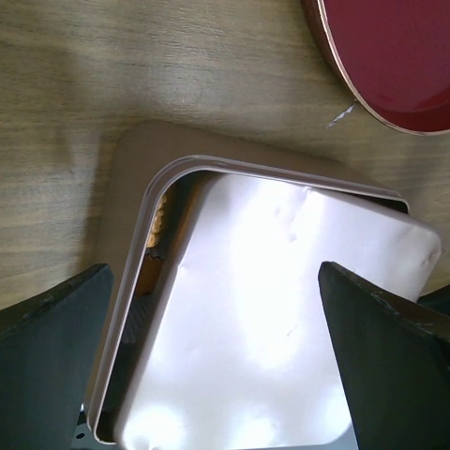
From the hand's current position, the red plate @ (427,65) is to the right.
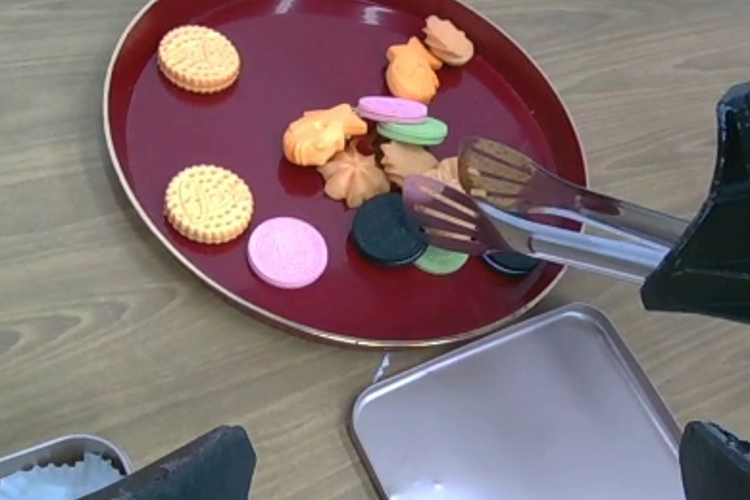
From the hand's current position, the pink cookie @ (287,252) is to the left.
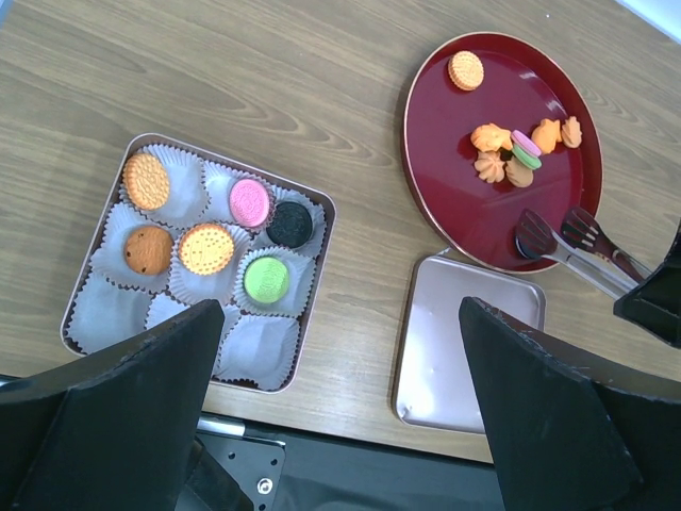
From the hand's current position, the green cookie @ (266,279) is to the left.
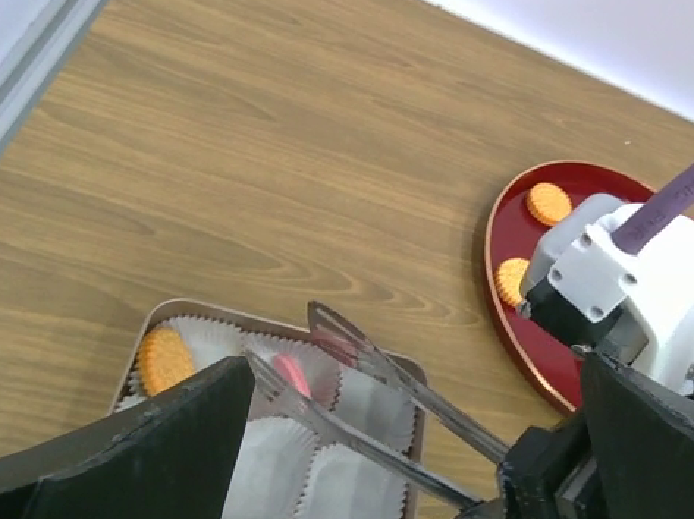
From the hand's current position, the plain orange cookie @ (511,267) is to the right.
